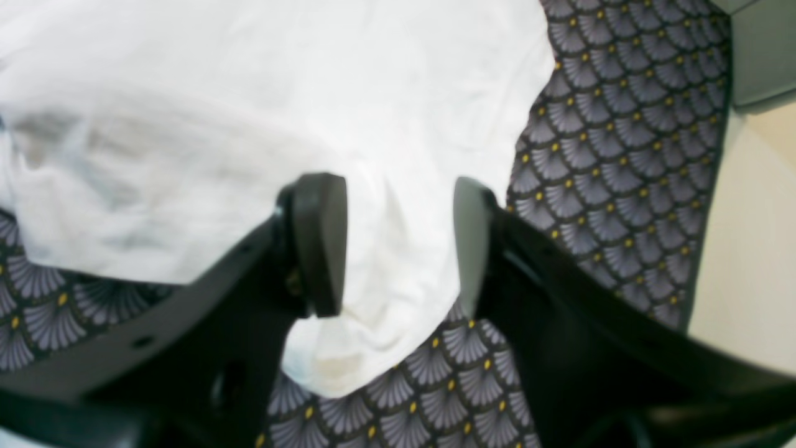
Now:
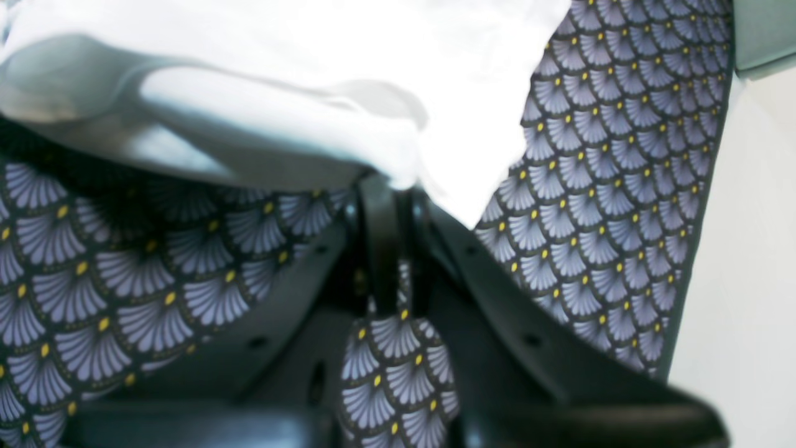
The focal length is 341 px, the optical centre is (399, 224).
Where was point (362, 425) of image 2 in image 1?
out of view
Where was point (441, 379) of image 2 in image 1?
out of view
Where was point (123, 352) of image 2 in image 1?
out of view
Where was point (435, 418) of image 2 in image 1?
out of view
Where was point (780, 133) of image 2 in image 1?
[784, 167]
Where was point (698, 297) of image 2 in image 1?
hidden
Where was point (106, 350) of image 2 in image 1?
out of view
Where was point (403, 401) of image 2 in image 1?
out of view
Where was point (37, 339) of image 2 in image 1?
out of view
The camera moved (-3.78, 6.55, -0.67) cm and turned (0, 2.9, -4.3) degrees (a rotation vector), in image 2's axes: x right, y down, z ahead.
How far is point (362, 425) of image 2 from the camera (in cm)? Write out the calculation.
Match in image 1: out of view, so can't triangulate
Depth ≈ 19.1 cm
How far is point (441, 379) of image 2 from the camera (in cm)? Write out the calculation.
Match in image 1: out of view, so can't triangulate
Depth ≈ 20.8 cm
